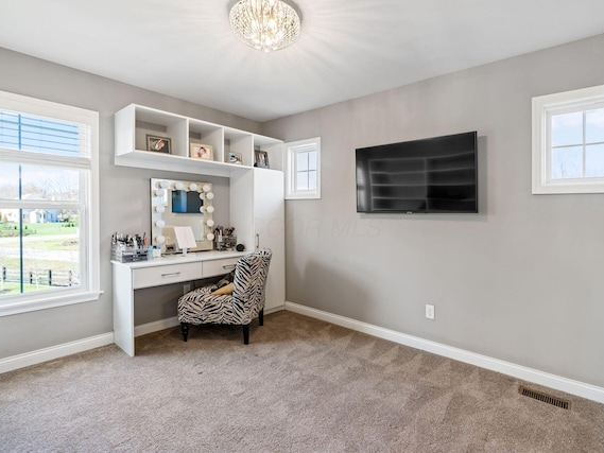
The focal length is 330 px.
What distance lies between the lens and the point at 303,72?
2.89 m

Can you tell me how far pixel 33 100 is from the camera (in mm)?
2737

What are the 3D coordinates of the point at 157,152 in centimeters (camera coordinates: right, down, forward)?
(-143, -74, 330)

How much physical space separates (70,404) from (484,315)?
10.2 feet

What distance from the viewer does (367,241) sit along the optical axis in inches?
135

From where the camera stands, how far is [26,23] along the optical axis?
227 centimetres

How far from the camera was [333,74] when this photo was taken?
9.62 ft

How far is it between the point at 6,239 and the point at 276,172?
8.46 ft

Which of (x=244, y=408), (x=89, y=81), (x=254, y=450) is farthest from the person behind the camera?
(x=89, y=81)

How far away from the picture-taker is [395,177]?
10.2ft

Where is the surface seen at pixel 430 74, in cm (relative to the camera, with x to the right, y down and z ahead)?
(115, -136, 288)

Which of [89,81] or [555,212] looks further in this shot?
[89,81]

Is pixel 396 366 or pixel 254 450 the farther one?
pixel 396 366

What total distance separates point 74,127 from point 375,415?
11.0 ft

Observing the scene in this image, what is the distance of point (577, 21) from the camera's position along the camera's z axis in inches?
80.1

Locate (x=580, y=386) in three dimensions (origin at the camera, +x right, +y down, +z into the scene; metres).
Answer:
(1.97, 1.14, 2.24)

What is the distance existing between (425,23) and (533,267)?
6.37 feet

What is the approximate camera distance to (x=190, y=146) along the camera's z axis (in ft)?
11.5

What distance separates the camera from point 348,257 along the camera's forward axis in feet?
11.8

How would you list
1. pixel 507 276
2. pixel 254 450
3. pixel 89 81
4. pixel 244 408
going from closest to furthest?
pixel 254 450 → pixel 244 408 → pixel 507 276 → pixel 89 81

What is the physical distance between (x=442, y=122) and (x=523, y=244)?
1.24 metres

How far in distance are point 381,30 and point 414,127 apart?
42.8 inches

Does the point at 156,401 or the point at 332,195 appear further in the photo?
the point at 332,195
